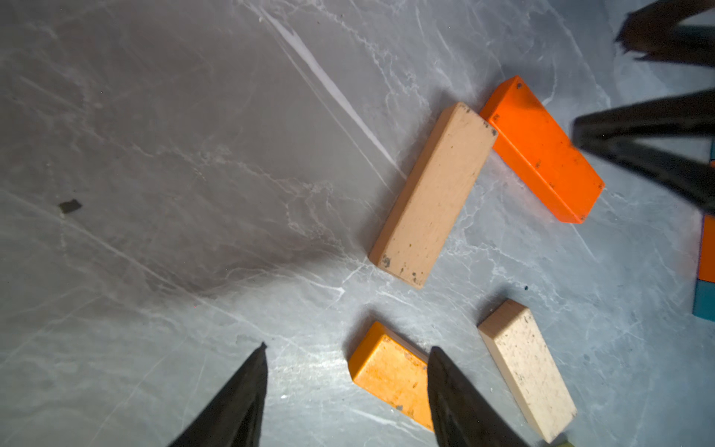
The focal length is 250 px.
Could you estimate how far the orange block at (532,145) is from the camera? Around 0.138 m
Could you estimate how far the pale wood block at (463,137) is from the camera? Around 0.129 m
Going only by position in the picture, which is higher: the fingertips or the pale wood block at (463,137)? The pale wood block at (463,137)
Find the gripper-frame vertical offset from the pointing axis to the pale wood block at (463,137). 0.066 m up
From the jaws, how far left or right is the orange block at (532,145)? 0.101 m to the right
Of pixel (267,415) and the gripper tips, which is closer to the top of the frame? The gripper tips
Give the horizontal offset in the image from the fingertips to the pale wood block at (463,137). 0.058 m to the right
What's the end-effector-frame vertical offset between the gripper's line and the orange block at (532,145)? 0.060 m up
